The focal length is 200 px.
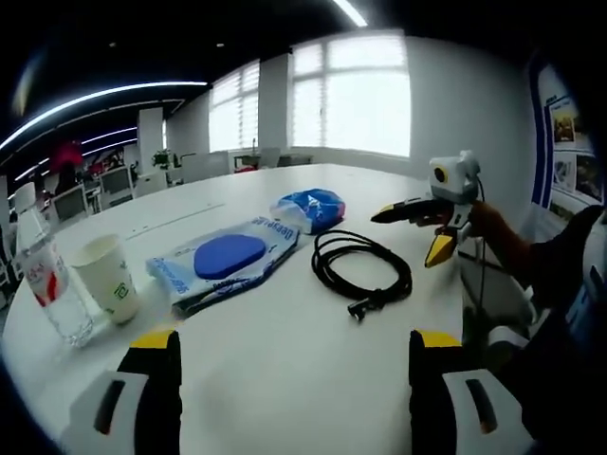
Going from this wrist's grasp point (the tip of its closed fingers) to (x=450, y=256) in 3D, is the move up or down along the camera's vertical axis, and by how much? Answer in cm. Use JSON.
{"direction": "up", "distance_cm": 3.2}

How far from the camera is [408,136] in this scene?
1726 mm

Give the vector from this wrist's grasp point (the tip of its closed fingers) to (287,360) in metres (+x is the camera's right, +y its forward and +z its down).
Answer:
(-0.007, 0.016, 0.045)

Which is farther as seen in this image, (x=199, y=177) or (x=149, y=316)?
(x=199, y=177)

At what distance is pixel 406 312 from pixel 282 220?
272 millimetres

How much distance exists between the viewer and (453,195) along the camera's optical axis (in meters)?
0.224

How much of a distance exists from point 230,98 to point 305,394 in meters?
4.374

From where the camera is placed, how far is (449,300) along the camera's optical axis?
0.191 meters

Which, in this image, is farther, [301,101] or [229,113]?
[229,113]

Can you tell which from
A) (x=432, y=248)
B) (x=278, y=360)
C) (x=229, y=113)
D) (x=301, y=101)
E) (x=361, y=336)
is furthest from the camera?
(x=229, y=113)

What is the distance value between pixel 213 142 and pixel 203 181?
3.683 meters

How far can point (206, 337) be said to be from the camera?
15.3 centimetres

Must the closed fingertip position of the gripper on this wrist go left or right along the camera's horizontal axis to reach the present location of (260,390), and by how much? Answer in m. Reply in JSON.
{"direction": "left", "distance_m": 0.026}

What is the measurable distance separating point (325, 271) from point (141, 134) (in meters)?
5.970

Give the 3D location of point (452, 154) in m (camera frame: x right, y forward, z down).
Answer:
(1.551, 1.440, -0.870)

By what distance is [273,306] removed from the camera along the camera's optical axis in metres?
0.196

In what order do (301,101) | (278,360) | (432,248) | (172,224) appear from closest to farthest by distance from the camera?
1. (278,360)
2. (432,248)
3. (172,224)
4. (301,101)

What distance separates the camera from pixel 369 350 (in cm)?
14.6

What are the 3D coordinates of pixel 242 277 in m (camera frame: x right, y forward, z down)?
(-0.066, 0.224, 0.042)

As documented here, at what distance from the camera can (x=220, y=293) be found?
197mm

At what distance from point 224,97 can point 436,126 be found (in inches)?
152.42

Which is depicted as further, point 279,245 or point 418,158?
point 418,158

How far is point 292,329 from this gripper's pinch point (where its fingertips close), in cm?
5.6

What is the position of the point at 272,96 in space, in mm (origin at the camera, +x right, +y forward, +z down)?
(-405, 2467, -2215)

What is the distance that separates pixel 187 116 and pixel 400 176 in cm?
555.2

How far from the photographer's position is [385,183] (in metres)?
0.967

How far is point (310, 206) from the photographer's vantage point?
1.234 ft
